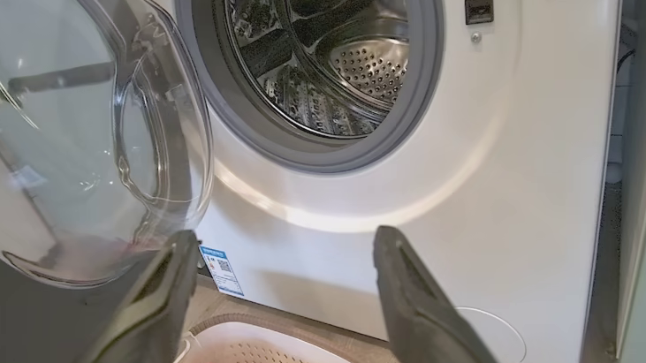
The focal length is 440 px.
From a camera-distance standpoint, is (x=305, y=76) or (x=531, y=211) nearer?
(x=531, y=211)

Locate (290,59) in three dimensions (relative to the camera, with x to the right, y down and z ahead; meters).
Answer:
(-0.060, -0.222, 0.780)

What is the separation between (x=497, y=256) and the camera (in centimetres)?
47.5

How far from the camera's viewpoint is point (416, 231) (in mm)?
505

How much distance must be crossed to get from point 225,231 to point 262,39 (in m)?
0.34

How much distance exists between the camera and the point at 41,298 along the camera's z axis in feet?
0.91

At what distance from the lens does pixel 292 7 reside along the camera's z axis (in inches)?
30.16

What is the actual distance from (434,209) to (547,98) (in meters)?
0.16

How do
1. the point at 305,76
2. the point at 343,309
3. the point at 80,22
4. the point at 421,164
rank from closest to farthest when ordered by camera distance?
the point at 80,22 → the point at 421,164 → the point at 343,309 → the point at 305,76

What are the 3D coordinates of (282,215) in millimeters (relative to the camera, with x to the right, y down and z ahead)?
(-59, 50, 612)

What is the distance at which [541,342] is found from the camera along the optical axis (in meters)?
0.51

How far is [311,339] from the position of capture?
0.53 meters

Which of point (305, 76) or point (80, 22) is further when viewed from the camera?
point (305, 76)

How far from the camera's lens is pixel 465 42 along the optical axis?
0.39 meters

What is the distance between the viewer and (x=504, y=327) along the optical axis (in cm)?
52.6

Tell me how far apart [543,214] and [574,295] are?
0.10 metres

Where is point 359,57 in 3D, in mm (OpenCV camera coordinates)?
(63, -218, 765)

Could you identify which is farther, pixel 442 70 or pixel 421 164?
pixel 421 164

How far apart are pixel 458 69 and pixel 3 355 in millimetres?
415

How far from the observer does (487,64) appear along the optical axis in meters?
0.39

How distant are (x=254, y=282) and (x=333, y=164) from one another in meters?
0.32

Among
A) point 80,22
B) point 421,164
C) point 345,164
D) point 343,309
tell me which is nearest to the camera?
point 80,22

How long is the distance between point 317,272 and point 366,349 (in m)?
0.15
